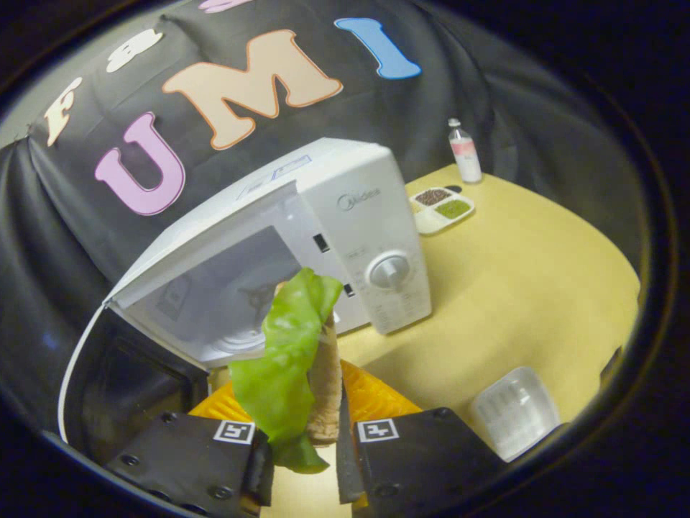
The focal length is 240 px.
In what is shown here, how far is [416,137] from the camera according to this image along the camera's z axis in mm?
547

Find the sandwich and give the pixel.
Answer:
(324,375)

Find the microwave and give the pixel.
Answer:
[373, 238]

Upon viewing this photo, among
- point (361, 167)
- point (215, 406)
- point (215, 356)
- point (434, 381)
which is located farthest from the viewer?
point (215, 356)

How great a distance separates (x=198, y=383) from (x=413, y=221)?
1.348 ft

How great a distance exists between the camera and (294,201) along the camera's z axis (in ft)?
0.640

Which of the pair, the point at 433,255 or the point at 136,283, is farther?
the point at 433,255

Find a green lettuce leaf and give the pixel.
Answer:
(283, 353)

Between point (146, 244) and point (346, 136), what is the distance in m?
0.686

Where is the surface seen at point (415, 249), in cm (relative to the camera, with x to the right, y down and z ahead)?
(7.5, -1.2, 23.3)

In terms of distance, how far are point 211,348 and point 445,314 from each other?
0.380 metres

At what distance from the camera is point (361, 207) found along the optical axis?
0.189 metres

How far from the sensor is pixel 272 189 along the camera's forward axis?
0.609 feet

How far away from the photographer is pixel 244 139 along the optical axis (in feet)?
1.454

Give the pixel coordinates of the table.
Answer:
(525, 302)

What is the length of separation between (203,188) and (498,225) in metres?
0.704

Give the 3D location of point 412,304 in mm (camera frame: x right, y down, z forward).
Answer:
(89, 66, 285)

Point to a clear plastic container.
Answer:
[517,411]

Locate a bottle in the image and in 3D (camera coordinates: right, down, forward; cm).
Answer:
[464, 150], at (30.9, -29.5, 44.9)

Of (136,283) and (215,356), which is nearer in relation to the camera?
(136,283)

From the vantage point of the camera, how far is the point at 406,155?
57.4 centimetres

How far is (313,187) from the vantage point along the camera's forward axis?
0.171m

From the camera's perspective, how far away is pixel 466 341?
26.5 cm
